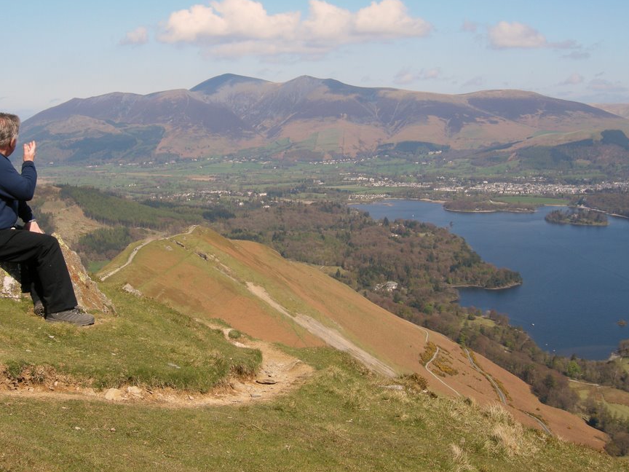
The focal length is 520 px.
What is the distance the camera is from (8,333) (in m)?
11.6

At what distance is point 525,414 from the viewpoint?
41.5 m

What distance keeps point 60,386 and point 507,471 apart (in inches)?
372

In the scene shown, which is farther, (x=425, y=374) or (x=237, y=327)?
(x=425, y=374)

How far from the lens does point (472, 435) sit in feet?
42.9

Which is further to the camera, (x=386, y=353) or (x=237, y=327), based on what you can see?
(x=386, y=353)

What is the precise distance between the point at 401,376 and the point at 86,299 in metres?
11.6

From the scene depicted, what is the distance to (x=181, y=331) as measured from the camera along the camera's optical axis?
17887 millimetres

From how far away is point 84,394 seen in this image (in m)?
10.6

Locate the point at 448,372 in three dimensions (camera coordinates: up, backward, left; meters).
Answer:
(-11.78, -45.56, -11.50)

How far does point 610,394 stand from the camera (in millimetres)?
67299

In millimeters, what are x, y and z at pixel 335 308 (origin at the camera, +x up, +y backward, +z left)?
(-6863, -49629, -2014)

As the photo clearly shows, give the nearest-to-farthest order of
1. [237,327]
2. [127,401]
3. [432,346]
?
[127,401] → [237,327] → [432,346]

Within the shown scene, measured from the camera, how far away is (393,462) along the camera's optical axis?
34.3ft

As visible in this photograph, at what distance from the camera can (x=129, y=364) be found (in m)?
12.0

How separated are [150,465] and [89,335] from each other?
20.2 ft

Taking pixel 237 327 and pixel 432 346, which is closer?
pixel 237 327

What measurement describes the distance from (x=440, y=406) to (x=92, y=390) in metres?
9.30

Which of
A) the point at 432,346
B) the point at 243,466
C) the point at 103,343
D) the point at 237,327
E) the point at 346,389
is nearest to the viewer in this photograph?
the point at 243,466

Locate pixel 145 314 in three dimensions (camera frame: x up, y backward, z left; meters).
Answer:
(-2.68, -17.75, 5.79)

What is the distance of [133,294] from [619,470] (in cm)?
1760

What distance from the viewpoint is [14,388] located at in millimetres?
10036

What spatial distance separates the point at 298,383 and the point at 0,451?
10.1 meters
